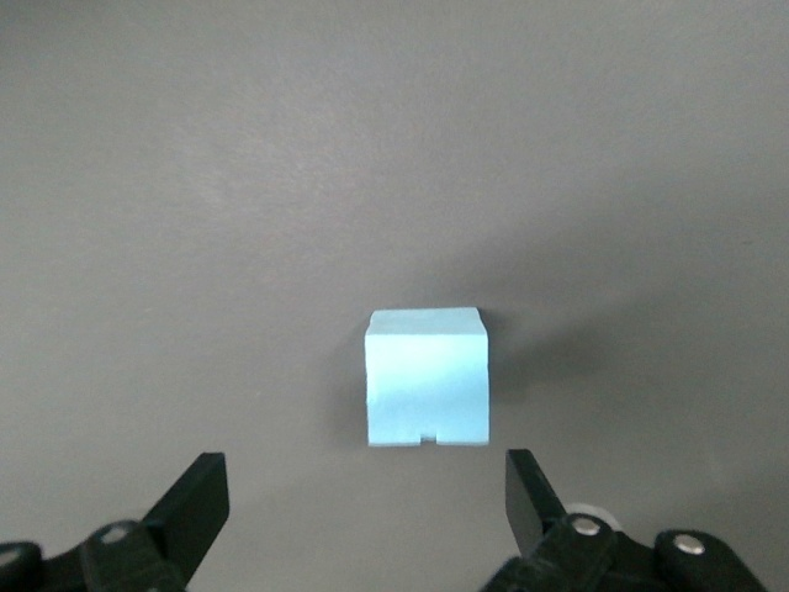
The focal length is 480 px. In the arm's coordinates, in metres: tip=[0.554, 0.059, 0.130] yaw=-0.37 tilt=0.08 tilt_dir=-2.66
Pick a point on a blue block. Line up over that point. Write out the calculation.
Blue block: at (428, 378)
Going straight down, the gripper lands at: (384, 410)
Offset right in the picture ≈ 0.021 m
Offset up in the picture ≈ 0.016 m
Picture right, in the arm's axes = (cos(yaw), sin(yaw)) = (cos(-0.37), sin(-0.37)) = (0.932, -0.362)
Picture up, in the arm's axes = (-sin(yaw), cos(yaw)) = (0.362, 0.932)
Move = offset right × picture right + offset up × picture up = 0.021 × (0.932, -0.362) + 0.016 × (0.362, 0.932) = (0.025, 0.007) m
New position = tip + move = (0.554, 0.059) + (0.025, 0.007) = (0.579, 0.066) m
Length of the move = √(0.025² + 0.007²) = 0.026 m
Lined up before moving (within 0.02 m)? 0.026 ≥ 0.02, so no
